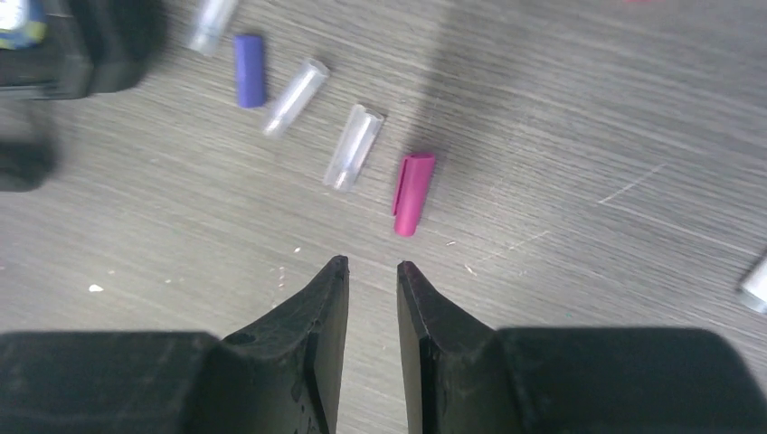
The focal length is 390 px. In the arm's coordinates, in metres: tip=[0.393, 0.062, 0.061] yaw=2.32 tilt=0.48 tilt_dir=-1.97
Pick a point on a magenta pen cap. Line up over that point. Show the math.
Magenta pen cap: pixel (416, 167)
Spot straight below the gripper: (392, 220)
Error right in the image ≈ 0.011 m
Error up in the image ≈ 0.028 m
Image right, in the arm's axes = (cos(yaw), sin(yaw)) = (cos(2.32), sin(2.32)) = (-0.681, 0.732)
Image up, in the arm's axes = (-sin(yaw), cos(yaw)) = (-0.732, -0.681)
Move = error right × image right + error up × image up = 0.011 × (-0.681, 0.732) + 0.028 × (-0.732, -0.681) = (-0.028, -0.011) m
Target = tip + move = (0.393, 0.062) + (-0.028, -0.011) = (0.365, 0.051) m
Length of the move = √((-0.028)² + (-0.011)²) = 0.030 m
Lined up already (within 0.02 m)? 0.030 ≥ 0.02, so no
